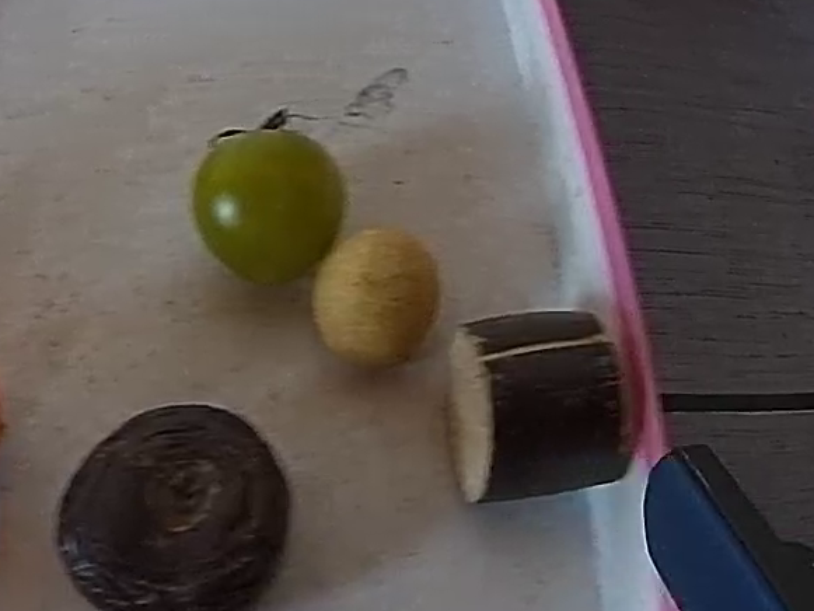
Prompt: will need to grip the green tomato, how wide is it
Give it in cm.
Response: 3.1 centimetres.

Prompt: Planning a pinch grasp on the small tan fruit at 374,280: how wide is it? Give it in cm.
Response: 2.5 centimetres.

Prompt: depth of the small tan fruit at 374,280
Give it in cm.
Response: 16.7 centimetres.

Prompt: The green tomato at 265,192 from the small tan fruit at 374,280, distance? Give it in cm.
Response: 2.9 centimetres.

